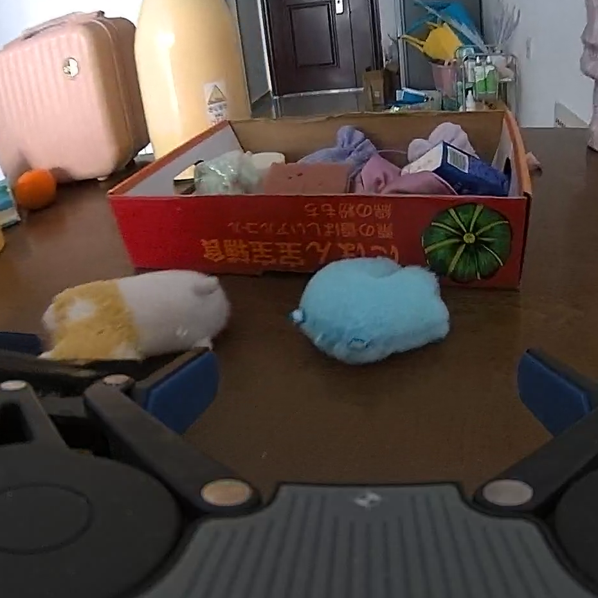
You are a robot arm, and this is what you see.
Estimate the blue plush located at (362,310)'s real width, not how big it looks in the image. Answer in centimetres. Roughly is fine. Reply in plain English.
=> A grasp on the blue plush located at (362,310) requires a jaw opening of about 9cm.
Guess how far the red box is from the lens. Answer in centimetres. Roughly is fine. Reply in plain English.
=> By my estimate, the red box is 31cm from the camera.
